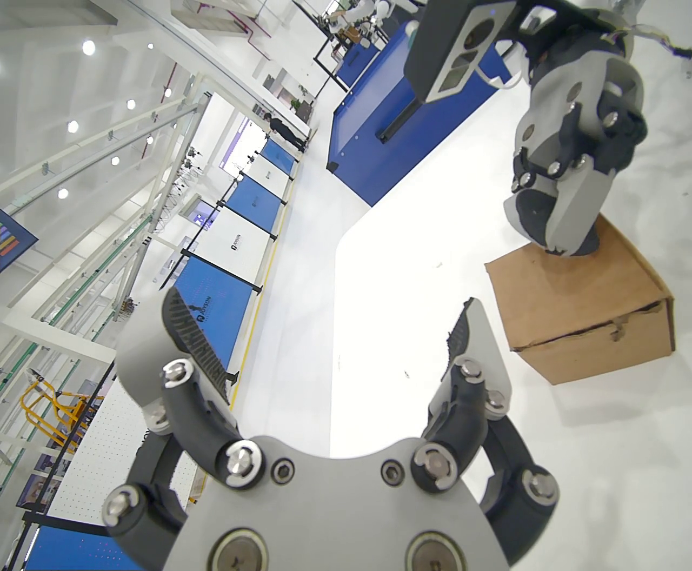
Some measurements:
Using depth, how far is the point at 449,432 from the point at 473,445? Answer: A string stretched from the point at 449,432 to the point at 473,445 would measure 0.3 in.
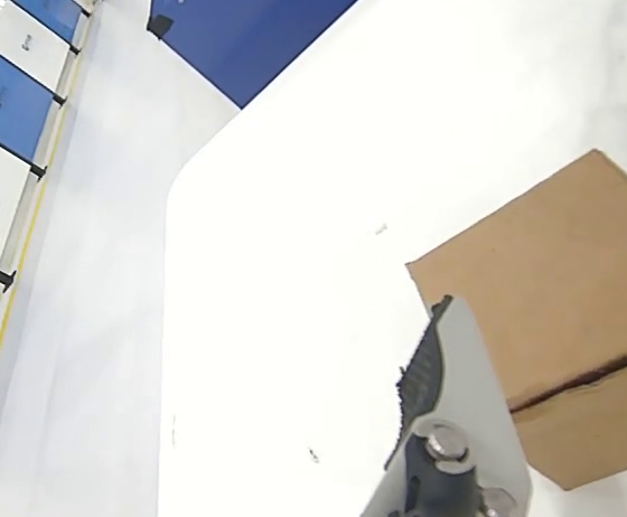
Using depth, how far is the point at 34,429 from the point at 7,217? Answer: A string stretched from the point at 34,429 to the point at 7,217 would measure 88.7 in.
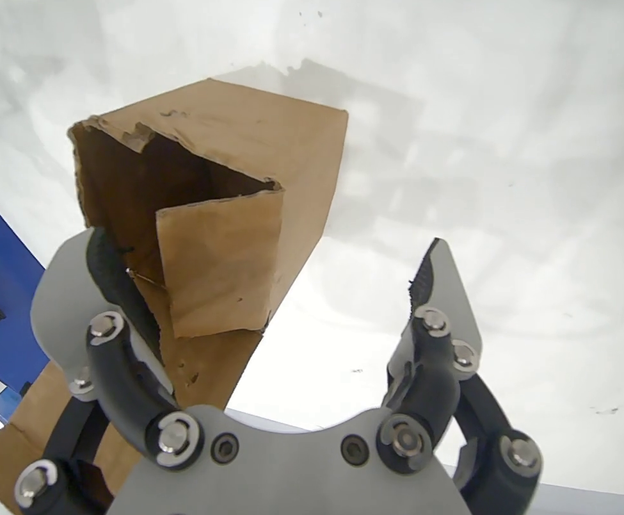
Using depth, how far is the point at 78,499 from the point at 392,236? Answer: A string stretched from the point at 78,499 to the point at 392,236 would measure 6.6 in.
